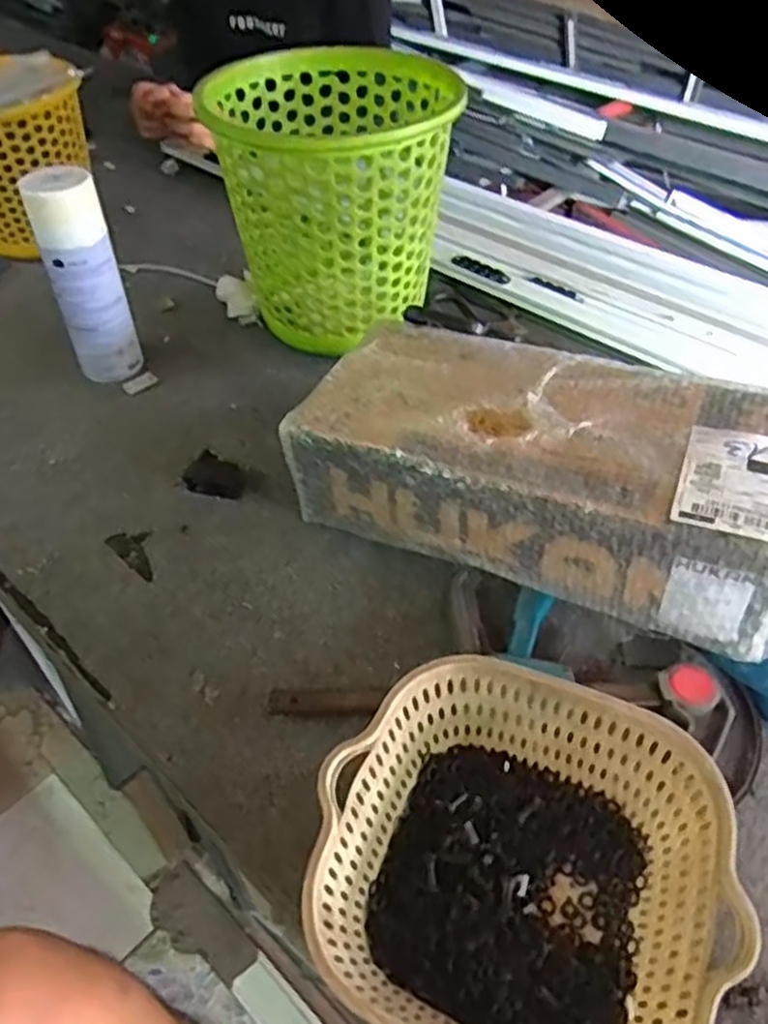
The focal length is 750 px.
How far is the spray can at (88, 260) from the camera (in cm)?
76.1
